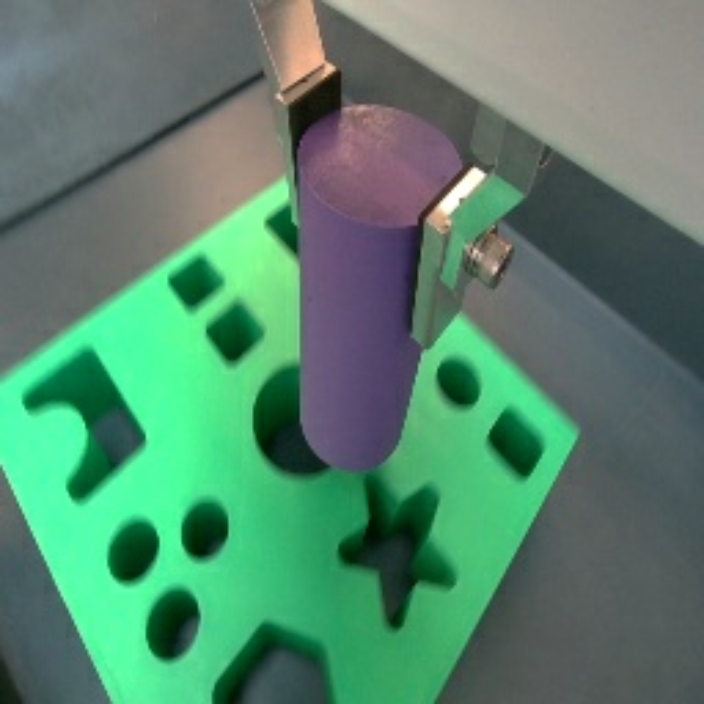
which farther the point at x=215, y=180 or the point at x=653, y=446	the point at x=215, y=180
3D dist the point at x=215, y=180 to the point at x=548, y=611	34.8cm
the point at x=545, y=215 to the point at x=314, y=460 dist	24.9cm
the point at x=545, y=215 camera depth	35.7cm
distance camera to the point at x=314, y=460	26.3cm
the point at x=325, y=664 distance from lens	19.1cm
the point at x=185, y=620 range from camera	21.6cm
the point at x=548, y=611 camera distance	24.5cm
